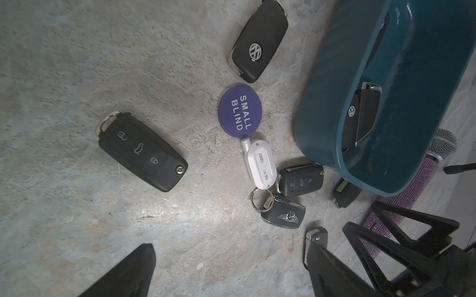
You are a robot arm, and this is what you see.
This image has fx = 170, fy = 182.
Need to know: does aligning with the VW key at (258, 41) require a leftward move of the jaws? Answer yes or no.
No

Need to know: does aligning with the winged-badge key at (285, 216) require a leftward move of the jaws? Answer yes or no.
No

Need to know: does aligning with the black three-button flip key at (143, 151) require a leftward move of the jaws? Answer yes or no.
Yes

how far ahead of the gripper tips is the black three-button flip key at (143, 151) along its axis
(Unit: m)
0.050

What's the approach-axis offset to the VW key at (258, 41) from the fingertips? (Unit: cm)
10.6

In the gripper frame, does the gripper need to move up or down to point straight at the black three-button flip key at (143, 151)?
up

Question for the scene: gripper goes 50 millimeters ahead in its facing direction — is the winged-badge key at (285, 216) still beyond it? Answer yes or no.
Yes

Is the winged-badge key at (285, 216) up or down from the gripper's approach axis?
down

